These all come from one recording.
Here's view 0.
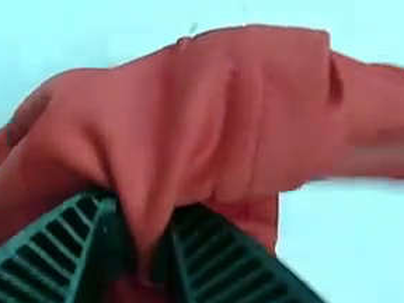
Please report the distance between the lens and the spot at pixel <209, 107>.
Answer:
4.9 in.
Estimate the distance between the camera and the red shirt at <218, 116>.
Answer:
5.0 in.
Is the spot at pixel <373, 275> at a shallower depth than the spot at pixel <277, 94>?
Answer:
No.
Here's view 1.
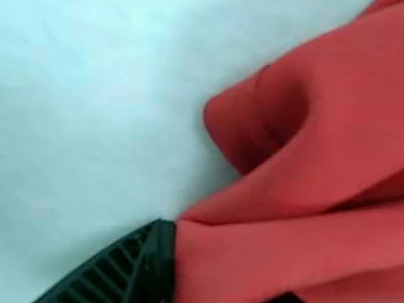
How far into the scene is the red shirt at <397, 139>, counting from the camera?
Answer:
4.0 in.
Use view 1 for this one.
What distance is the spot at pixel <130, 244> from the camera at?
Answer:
4.8 in.
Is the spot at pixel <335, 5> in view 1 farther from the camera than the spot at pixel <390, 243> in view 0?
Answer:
No.
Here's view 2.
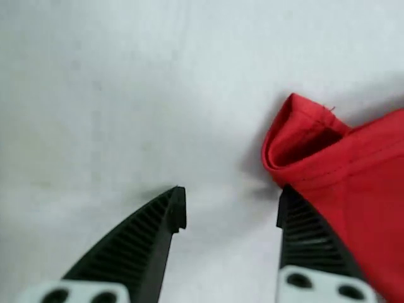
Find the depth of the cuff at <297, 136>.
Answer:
4.9 in.
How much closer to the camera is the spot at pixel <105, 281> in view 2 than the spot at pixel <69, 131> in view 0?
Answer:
1.9 in.
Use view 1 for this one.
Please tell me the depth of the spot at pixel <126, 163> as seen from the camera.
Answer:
4.7 in.
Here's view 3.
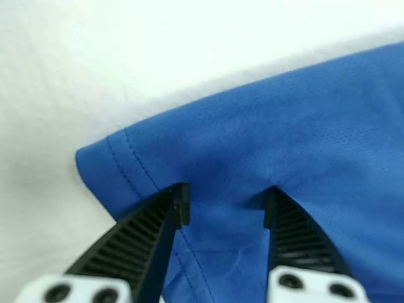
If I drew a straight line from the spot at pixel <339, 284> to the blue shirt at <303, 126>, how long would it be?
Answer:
2.4 in.
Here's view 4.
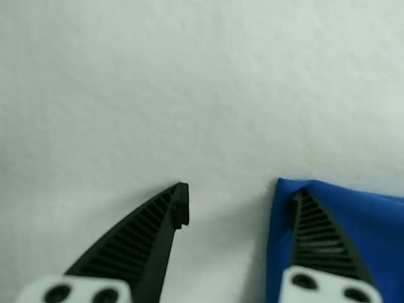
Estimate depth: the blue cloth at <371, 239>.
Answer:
5.1 in.
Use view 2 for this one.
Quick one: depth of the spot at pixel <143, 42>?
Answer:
4.6 in.
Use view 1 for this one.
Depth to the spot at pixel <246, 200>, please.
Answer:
4.4 in.
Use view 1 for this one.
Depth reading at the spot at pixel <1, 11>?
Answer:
4.2 in.
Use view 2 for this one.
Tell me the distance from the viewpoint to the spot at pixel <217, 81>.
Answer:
4.8 in.
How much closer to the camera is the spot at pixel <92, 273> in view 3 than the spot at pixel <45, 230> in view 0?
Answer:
1.3 in.
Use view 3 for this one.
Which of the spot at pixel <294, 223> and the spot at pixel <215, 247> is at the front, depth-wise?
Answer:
The spot at pixel <294, 223>.
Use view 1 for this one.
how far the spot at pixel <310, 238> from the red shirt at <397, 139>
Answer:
1.0 in.
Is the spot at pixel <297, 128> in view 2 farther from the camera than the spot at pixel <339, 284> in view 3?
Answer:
Yes.
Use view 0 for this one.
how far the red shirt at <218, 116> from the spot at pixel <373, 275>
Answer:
9.4 in.
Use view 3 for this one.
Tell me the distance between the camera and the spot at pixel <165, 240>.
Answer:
4.0 in.
